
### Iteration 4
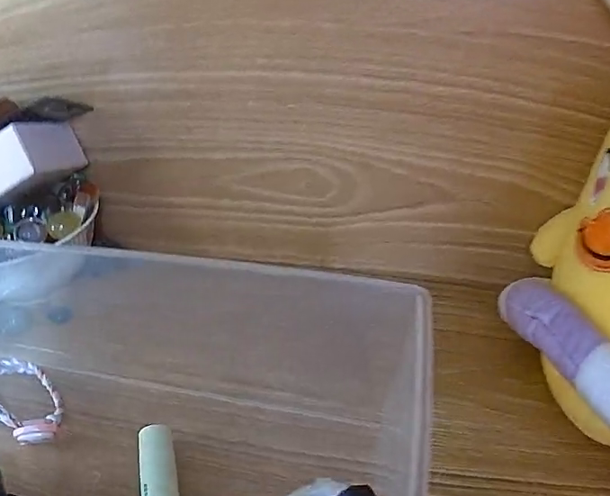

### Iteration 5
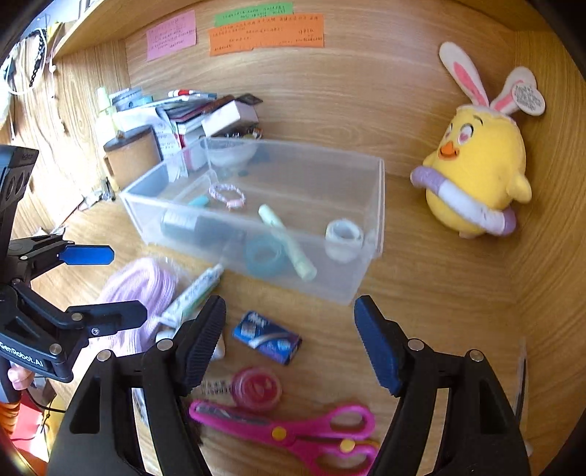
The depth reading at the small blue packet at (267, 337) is 163 mm.
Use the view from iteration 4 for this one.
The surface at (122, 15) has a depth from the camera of 311 mm.
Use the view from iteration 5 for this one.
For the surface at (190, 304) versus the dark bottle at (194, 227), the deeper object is the dark bottle at (194, 227).
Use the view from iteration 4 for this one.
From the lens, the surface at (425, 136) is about 332 mm away.
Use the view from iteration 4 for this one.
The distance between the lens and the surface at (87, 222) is 323 mm.
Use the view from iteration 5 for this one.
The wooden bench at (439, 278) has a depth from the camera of 202 mm.
